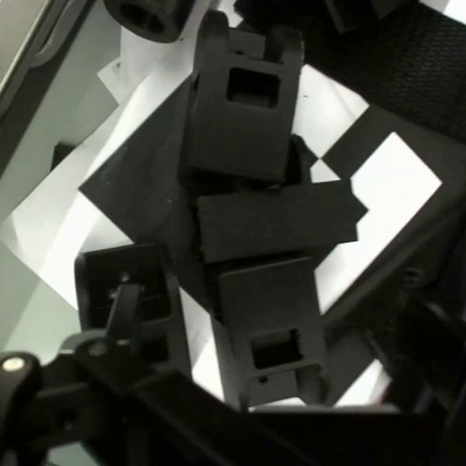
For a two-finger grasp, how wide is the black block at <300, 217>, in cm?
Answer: roughly 3.0 cm
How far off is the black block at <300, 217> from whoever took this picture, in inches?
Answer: roughly 8.9 in
